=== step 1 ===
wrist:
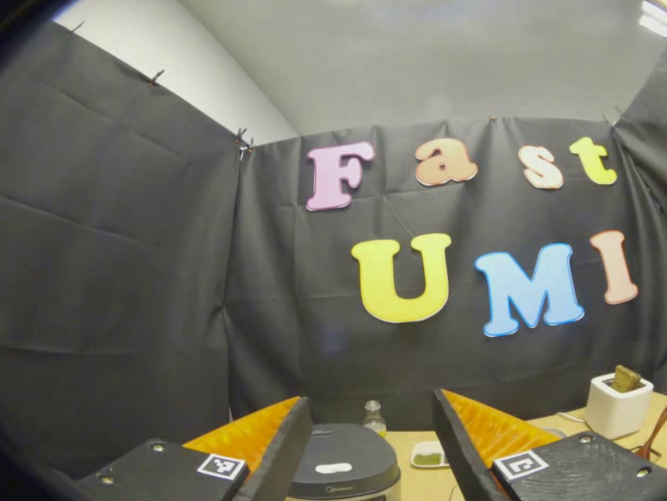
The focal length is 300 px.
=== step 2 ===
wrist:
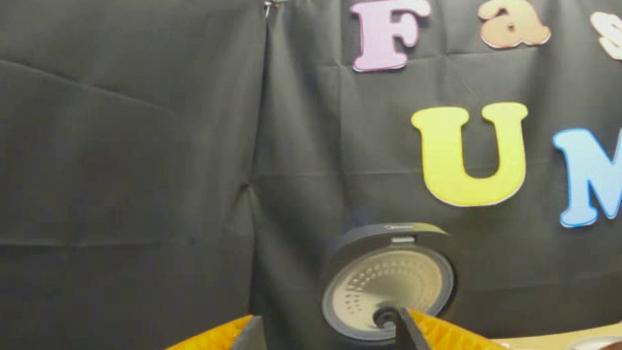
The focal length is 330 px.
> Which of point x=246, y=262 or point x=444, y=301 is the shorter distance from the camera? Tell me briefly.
Between point x=246, y=262 and point x=444, y=301, the lens is nearest to point x=444, y=301.
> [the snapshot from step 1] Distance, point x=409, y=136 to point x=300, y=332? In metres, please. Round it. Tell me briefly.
Straight-line distance, point x=409, y=136 to point x=300, y=332: 1.0 meters.
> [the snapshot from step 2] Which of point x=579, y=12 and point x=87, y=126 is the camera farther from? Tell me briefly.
Comparing point x=579, y=12 with point x=87, y=126, the object at greater depth is point x=579, y=12.
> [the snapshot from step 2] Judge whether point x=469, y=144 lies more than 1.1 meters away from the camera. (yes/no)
No.
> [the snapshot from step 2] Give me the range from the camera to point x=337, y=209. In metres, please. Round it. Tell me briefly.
The camera sees point x=337, y=209 at a depth of 1.0 meters.
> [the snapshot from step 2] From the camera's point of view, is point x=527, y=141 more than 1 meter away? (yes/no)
No.
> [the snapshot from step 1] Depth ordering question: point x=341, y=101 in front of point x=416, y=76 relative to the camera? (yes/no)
No.
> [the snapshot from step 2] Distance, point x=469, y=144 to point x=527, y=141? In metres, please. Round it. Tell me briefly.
From point x=469, y=144 to point x=527, y=141 it is 0.2 meters.
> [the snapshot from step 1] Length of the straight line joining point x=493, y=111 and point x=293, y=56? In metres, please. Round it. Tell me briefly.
The Euclidean distance from point x=493, y=111 to point x=293, y=56 measures 2.1 meters.
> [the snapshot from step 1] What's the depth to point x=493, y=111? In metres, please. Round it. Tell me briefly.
The camera is separated from point x=493, y=111 by 2.2 meters.
